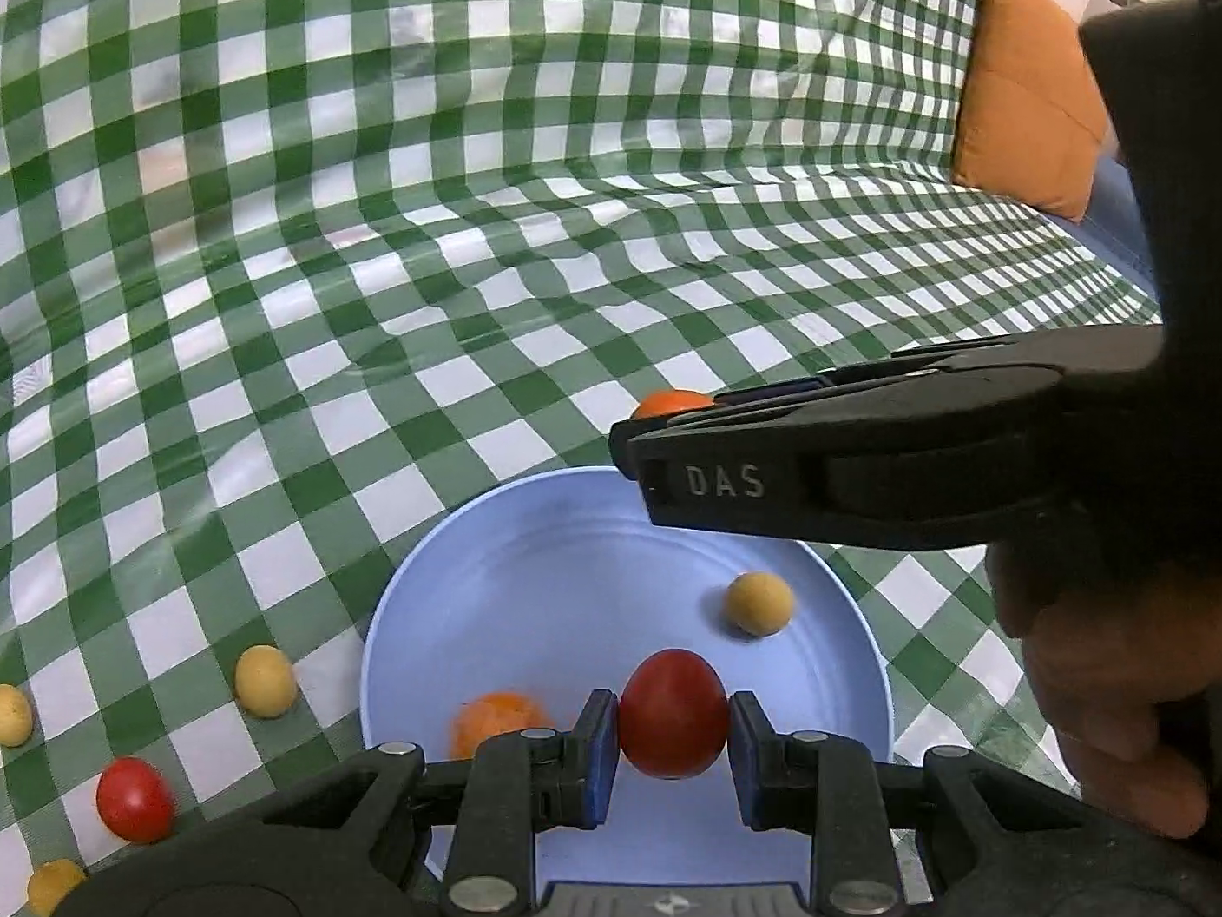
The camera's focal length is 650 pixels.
Check whether the small yellow fruit measures more than 2 inches from side to side.
Answer: No
Is the orange cushion nearer to the camera than the light blue plate, or the other way round?
Answer: light blue plate
What's the 3D distance the orange cushion seen at (x=1025, y=102) to the light blue plate seen at (x=539, y=579)? In inches, please. Roughly is fine.
Answer: 43
Depth of the red tomato from the viewer? In inches, please. Roughly is fine.
Answer: 5
